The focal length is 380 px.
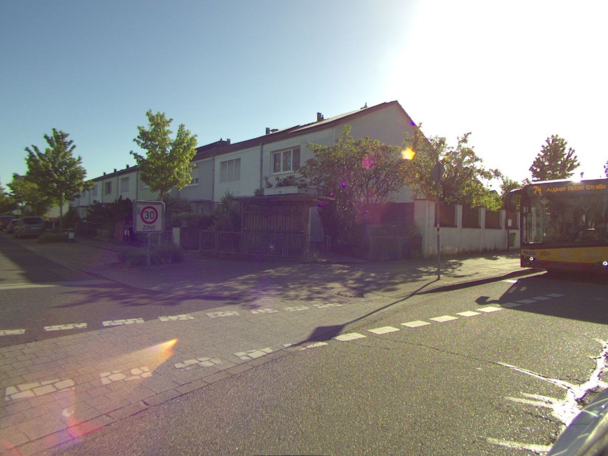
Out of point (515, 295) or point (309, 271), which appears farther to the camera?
point (309, 271)

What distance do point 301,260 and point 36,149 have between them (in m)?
22.0

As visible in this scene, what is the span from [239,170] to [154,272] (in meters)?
15.6

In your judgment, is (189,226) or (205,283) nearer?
(205,283)

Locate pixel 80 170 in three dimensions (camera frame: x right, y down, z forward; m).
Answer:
(-15.89, -3.97, 26.27)

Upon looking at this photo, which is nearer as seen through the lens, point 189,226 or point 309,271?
point 309,271

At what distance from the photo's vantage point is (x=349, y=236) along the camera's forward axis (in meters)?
17.1

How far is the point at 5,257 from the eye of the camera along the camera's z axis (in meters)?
14.9

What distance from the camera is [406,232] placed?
15.6 meters

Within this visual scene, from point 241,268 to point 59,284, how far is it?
4814 millimetres

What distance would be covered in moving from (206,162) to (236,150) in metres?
4.25

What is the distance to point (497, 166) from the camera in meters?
17.4

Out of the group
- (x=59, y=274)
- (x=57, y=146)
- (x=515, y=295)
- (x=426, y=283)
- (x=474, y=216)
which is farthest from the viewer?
(x=57, y=146)

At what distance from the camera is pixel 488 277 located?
1073 cm

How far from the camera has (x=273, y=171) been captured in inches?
890

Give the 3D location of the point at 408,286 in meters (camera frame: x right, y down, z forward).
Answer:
(2.50, 1.34, 9.12)

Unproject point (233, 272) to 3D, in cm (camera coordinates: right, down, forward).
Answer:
(-200, 120, 1059)

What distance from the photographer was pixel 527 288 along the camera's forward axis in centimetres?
965

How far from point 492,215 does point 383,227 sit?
7693mm

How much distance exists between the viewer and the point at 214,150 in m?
33.0

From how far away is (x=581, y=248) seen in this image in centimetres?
1103

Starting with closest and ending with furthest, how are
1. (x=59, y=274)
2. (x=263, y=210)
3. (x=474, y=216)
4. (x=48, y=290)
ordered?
(x=48, y=290) → (x=59, y=274) → (x=263, y=210) → (x=474, y=216)

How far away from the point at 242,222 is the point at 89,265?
18.2 ft
